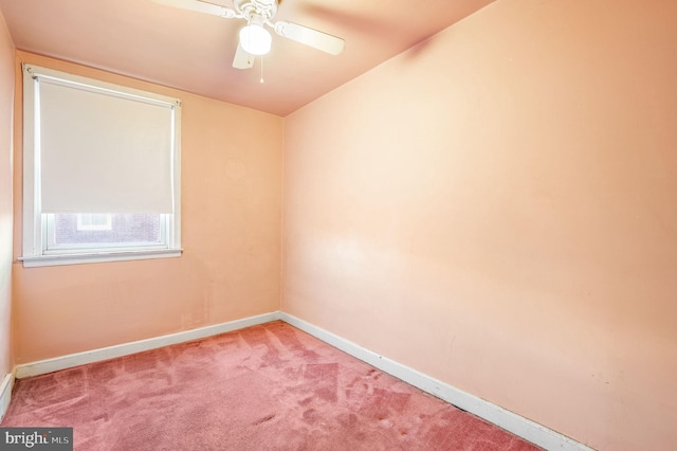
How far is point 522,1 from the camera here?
1.71m

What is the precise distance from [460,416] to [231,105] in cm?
346

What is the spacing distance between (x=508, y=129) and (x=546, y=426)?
1655mm

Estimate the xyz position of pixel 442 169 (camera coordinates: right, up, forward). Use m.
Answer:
(0.72, 0.38, 2.09)

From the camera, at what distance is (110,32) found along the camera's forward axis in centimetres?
206

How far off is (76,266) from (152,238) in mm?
614

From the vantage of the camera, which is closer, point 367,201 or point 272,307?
point 367,201

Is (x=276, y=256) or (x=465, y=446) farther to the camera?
(x=276, y=256)

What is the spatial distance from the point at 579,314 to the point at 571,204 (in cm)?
56

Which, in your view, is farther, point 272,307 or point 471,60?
point 272,307

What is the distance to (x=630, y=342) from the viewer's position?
1.40m

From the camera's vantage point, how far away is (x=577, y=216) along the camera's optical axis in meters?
1.54

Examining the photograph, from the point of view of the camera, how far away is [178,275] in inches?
119

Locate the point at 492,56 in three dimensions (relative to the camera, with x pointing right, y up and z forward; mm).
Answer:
(936, 1026, 1835)

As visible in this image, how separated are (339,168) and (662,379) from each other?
2474mm

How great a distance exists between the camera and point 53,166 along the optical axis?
2.39 metres

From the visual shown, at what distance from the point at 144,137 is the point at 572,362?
141 inches

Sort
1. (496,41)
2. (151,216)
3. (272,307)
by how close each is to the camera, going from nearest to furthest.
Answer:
1. (496,41)
2. (151,216)
3. (272,307)

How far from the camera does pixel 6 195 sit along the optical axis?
2051 mm

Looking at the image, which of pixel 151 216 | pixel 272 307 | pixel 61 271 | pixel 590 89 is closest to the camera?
pixel 590 89

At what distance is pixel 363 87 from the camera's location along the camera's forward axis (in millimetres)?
2656

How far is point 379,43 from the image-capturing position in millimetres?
2189

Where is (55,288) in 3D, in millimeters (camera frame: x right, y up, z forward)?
(-2293, -510, 2445)
